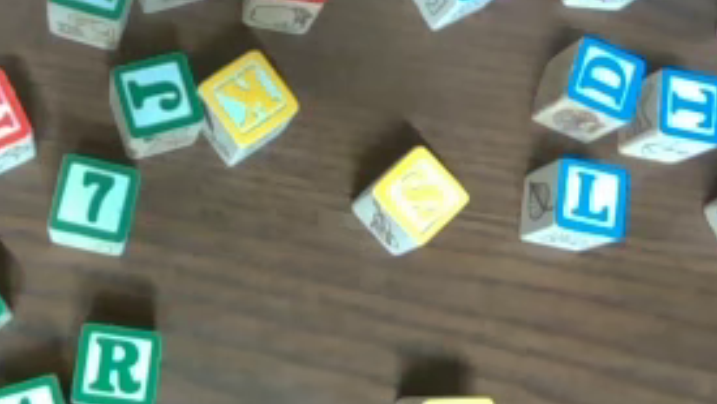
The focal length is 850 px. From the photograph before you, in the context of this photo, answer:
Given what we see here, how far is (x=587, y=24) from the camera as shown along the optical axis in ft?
1.395

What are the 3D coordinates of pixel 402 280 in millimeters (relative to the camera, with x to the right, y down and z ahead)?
(17, 34, 370)

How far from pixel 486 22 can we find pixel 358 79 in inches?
2.69

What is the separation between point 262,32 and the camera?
0.374m

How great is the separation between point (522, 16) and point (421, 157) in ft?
0.346

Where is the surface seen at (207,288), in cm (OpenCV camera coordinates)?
(-6.3, 3.5, 34.3)

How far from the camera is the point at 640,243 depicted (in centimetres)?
40.9

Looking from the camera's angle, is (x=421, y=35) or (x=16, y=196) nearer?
(x=16, y=196)

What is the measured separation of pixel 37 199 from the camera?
1.078ft

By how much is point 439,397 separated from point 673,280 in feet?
0.457

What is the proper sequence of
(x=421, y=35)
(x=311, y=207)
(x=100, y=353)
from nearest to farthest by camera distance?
(x=100, y=353), (x=311, y=207), (x=421, y=35)

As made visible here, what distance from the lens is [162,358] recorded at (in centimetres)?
33.1

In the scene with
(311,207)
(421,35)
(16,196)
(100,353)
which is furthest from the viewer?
(421,35)

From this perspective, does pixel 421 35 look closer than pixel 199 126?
No

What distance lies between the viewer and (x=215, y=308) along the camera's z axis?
1.123 ft

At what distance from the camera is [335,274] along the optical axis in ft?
1.185

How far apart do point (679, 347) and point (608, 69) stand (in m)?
0.128

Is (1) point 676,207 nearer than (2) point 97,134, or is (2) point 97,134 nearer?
(2) point 97,134

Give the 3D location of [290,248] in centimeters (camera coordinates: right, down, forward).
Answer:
(-2.9, 2.0, 35.8)

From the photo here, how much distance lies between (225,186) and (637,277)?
18.9 cm

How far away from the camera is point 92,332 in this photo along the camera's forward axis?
0.971 feet

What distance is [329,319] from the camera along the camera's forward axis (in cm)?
35.6

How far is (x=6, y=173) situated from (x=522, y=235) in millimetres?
222
